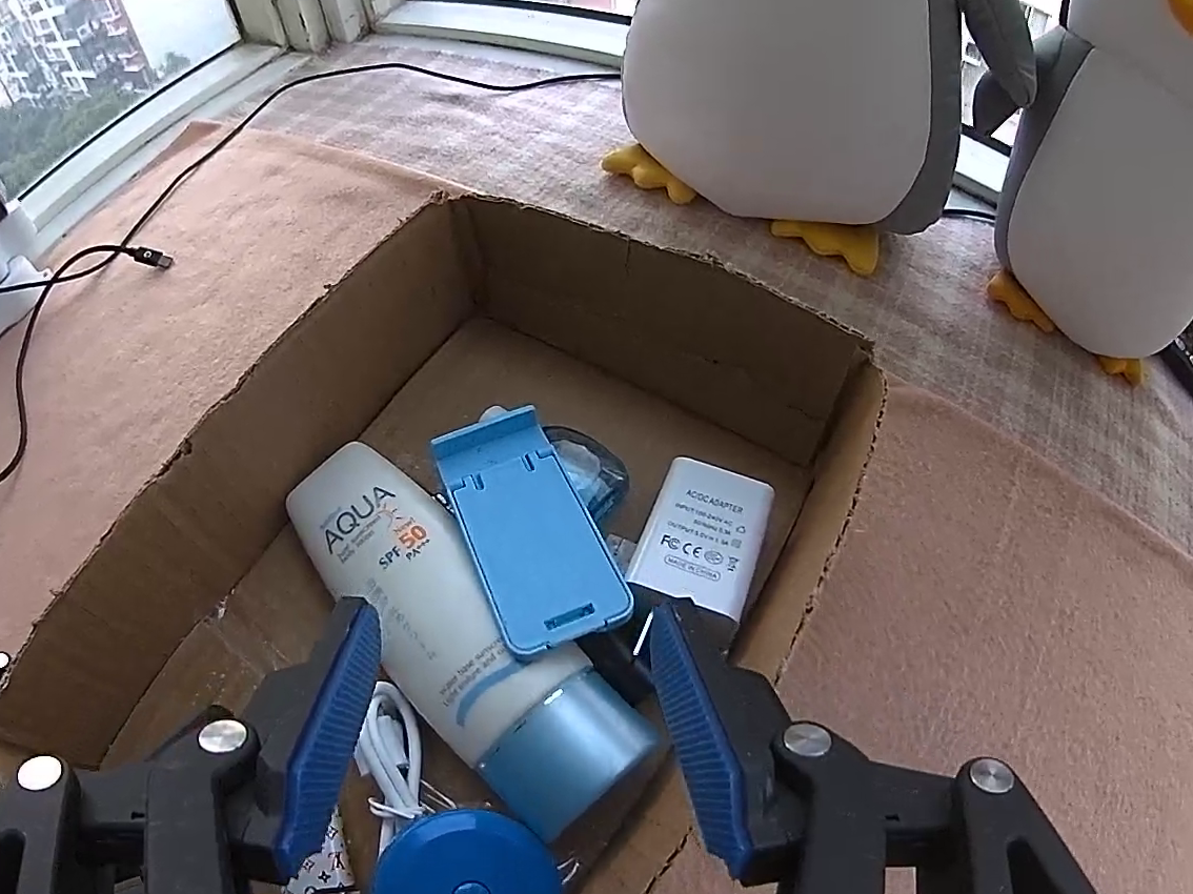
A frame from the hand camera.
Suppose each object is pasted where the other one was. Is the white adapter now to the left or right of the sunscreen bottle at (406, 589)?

left

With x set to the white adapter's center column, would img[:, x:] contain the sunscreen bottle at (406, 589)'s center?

no

